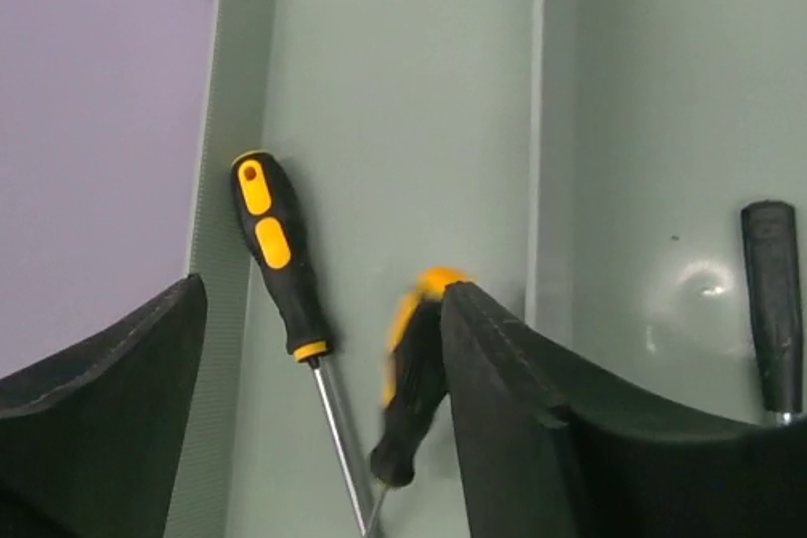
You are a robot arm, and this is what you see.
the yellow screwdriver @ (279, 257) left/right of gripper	Left
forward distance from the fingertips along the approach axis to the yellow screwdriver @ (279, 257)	3.4 inches
